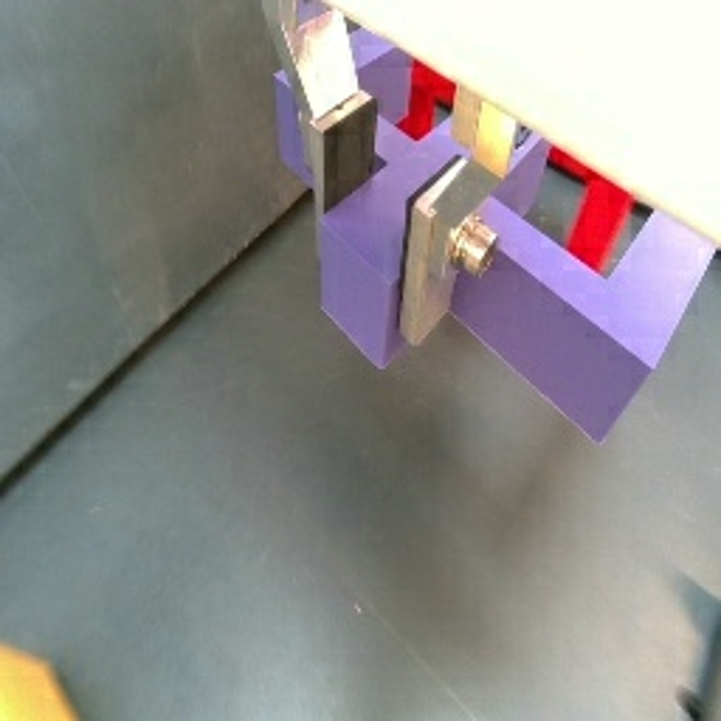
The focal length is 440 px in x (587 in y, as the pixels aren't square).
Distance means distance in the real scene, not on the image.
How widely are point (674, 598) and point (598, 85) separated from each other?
7.48 inches

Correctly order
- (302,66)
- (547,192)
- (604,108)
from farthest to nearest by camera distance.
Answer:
(547,192), (302,66), (604,108)

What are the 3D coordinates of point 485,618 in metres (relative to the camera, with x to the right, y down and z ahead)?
(0.056, 0.080, 0.183)

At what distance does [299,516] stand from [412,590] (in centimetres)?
5.6

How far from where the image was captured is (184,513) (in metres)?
0.206

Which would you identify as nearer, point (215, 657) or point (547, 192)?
point (215, 657)

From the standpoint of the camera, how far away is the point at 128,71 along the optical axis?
0.769 ft

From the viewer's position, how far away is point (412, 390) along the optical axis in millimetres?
234

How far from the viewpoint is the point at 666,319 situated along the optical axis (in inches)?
5.29

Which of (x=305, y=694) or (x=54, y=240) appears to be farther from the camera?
(x=54, y=240)

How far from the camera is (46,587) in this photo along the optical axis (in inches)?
7.55

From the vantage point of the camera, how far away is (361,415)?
228 mm

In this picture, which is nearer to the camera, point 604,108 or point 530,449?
point 604,108

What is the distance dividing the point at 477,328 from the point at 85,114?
21.1 cm

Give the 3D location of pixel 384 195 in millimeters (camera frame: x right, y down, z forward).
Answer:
(12, -45, 157)

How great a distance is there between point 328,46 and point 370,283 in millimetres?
55

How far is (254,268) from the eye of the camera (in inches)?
10.90

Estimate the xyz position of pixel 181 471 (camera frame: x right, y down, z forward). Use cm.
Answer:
(-8.3, 4.0, 21.5)

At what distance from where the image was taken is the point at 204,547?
19.8 cm

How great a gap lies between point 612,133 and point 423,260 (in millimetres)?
66

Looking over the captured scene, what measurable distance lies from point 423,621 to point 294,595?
0.181 ft

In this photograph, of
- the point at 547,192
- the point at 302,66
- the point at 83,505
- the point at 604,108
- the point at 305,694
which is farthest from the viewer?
the point at 547,192

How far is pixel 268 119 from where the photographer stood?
0.924 ft
